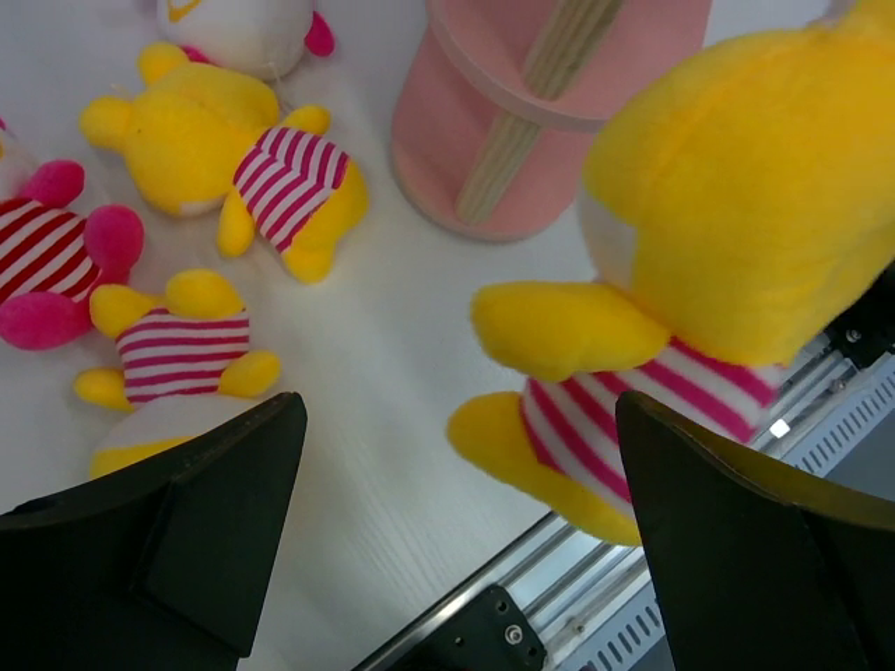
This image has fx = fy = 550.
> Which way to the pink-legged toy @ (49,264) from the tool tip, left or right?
From what I can see, left.
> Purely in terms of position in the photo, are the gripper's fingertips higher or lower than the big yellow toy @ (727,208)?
The gripper's fingertips are lower in the photo.
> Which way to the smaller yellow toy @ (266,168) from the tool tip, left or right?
From what I can see, left.
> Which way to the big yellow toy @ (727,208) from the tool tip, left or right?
From what I can see, right.
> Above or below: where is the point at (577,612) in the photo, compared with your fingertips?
The point at (577,612) appears below the fingertips in the photo.
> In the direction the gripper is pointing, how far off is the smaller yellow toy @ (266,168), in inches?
That'd be 9.9in.
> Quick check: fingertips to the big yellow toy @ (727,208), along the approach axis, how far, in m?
About 0.024m along the axis.
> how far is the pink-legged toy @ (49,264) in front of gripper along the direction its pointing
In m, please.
0.179m.
